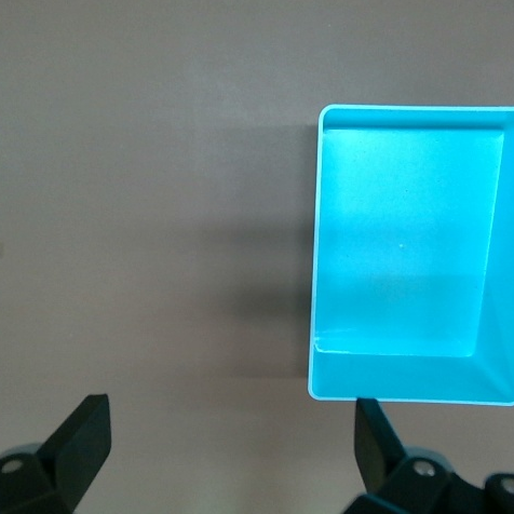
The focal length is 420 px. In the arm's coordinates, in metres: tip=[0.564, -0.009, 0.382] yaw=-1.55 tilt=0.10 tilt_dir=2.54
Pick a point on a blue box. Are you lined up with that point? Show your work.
Blue box: pixel (437, 195)
Spot straight below the gripper: (269, 245)
Gap right in the picture ≈ 0.209 m
Gap up in the picture ≈ 0.062 m
Picture right, in the arm's axes = (cos(yaw), sin(yaw)) = (cos(-1.55), sin(-1.55)) = (0.021, -1.000)
Picture up, in the arm's axes = (-sin(yaw), cos(yaw)) = (1.000, 0.021)
Move = gap right × picture right + gap up × picture up = 0.209 × (0.021, -1.000) + 0.062 × (1.000, 0.021) = (0.066, -0.208) m
Goal = tip + move = (0.564, -0.009) + (0.066, -0.208) = (0.630, -0.217) m
Distance to move = √(0.066² + (-0.208)²) = 0.218 m
Lined up (within 0.02 m)? 0.218 ≥ 0.02, so no
